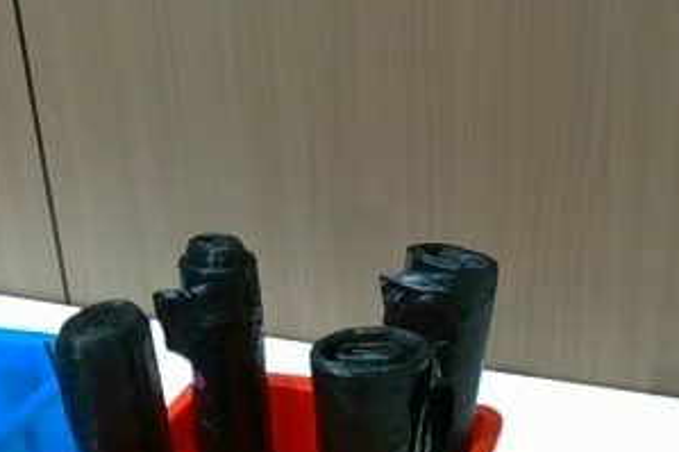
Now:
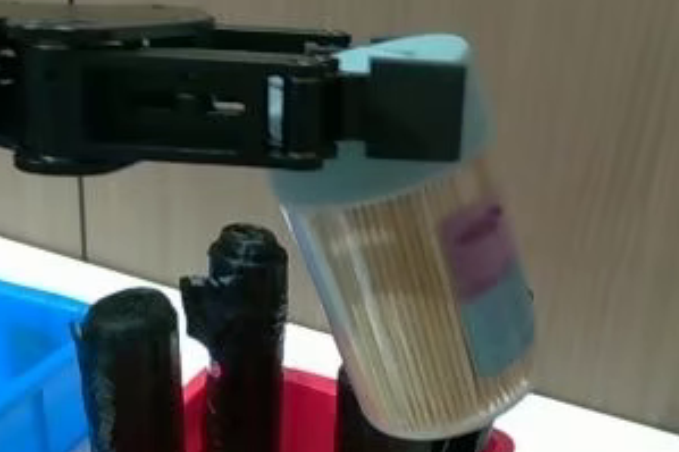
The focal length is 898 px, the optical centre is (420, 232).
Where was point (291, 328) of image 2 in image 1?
[273, 337]
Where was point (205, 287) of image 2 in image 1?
[178, 299]
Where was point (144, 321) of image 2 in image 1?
[116, 330]
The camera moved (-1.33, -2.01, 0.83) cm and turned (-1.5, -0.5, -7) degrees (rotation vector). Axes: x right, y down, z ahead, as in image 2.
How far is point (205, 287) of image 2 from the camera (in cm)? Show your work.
Same point in image 1: (178, 299)
Lens distortion: small
Corrected for the turn = (178, 299) rotated by (1.5, 0.5, 7) degrees = (182, 246)
Shift in y = 246 - 287 = -41 px
Pixels from centre = 246 - 232 = 14 px
Depth = (focal length * move down - pixels from centre * move ahead) / shift = (898 * (-2.01) - 14 * 0.83) / (-41) = (-1804.98 - 11.62) / (-41) = -1816.6 / (-41) = 44.3 cm
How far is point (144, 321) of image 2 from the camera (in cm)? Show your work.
Same point in image 1: (116, 330)
Lens distortion: small
Corrected for the turn = (116, 330) rotated by (1.5, 0.5, 7) degrees = (117, 269)
Shift in y = 269 - 321 = -52 px
Pixels from centre = 269 - 232 = 37 px
Depth = (focal length * move down - pixels from centre * move ahead) / shift = (898 * (-2.01) - 37 * 0.83) / (-52) = (-1804.98 - 30.71) / (-52) = -1835.69 / (-52) = 35.3 cm
